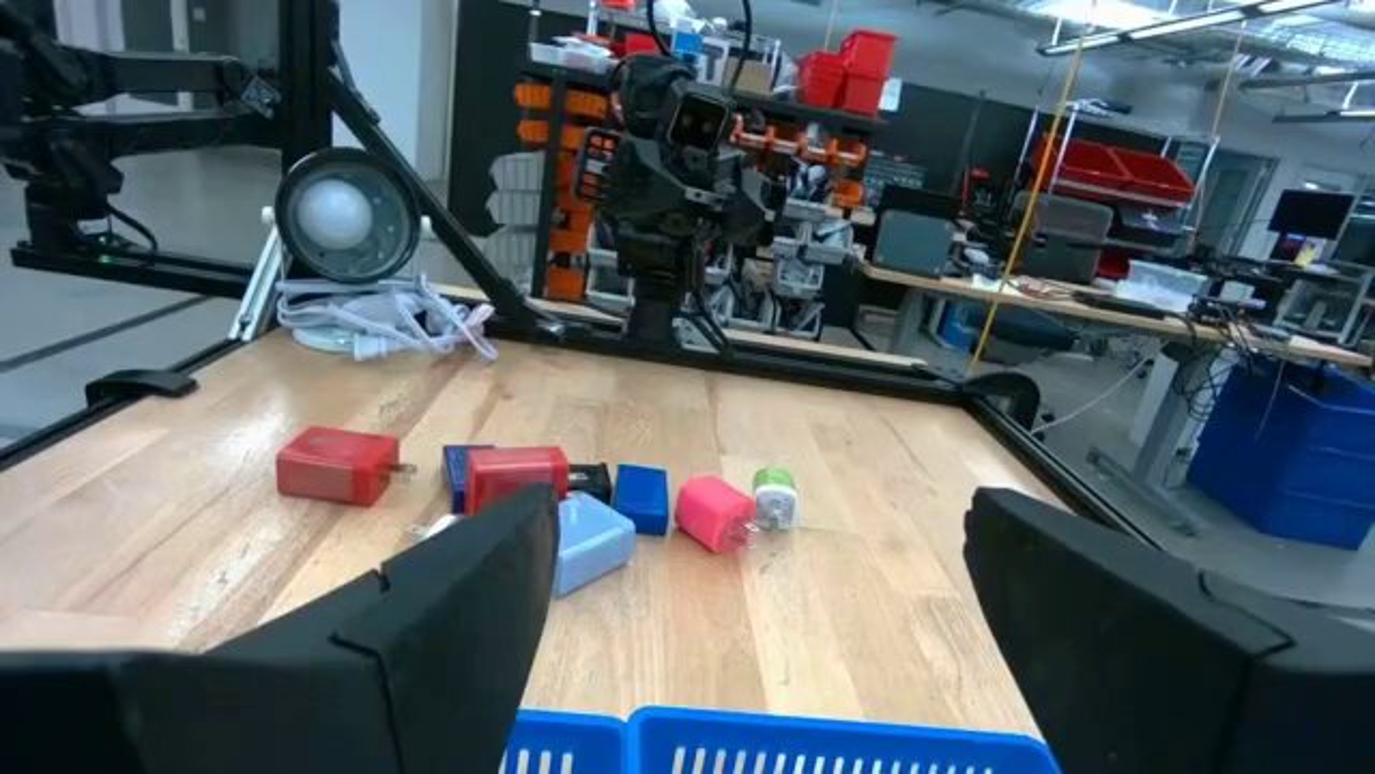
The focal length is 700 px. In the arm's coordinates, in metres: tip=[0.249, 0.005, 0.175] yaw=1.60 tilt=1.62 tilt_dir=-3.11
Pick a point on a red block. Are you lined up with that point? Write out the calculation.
Red block: at (336, 463)
Spot straight below the gripper: below the picture
Error right in the picture ≈ -0.196 m
Error up in the picture ≈ 0.274 m
Picture right, in the arm's axes = (cos(yaw), sin(yaw)) = (cos(1.60), sin(1.60)) = (-0.029, 1.000)
Picture up, in the arm's axes = (-sin(yaw), cos(yaw)) = (-1.000, -0.029)
Move = error right * picture right + error up * picture up = -0.196 * (-0.029, 1.000) + 0.274 * (-1.000, -0.029) = (-0.268, -0.204) m
Target = tip + move = (0.249, 0.005) + (-0.268, -0.204) = (-0.019, -0.199) m
Length of the move = sqrt((-0.268)^2 + (-0.204)^2) = 0.337 m
Lined up (within 0.02 m)? 0.337 >= 0.02, so no
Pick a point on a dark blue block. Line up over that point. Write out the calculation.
Dark blue block: at (641, 482)
Spot straight below the gripper: below the picture
Error right in the picture ≈ -0.017 m
Error up in the picture ≈ 0.325 m
Picture right, in the arm's axes = (cos(yaw), sin(yaw)) = (cos(1.60), sin(1.60)) = (-0.029, 1.000)
Picture up, in the arm's axes = (-sin(yaw), cos(yaw)) = (-1.000, -0.029)
Move = error right * picture right + error up * picture up = -0.017 * (-0.029, 1.000) + 0.325 * (-1.000, -0.029) = (-0.325, -0.026) m
Target = tip + move = (0.249, 0.005) + (-0.325, -0.026) = (-0.076, -0.021) m
Length of the move = sqrt((-0.325)^2 + (-0.026)^2) = 0.326 m
Lined up to begin with (within 0.02 m)? 0.326 >= 0.02, so no
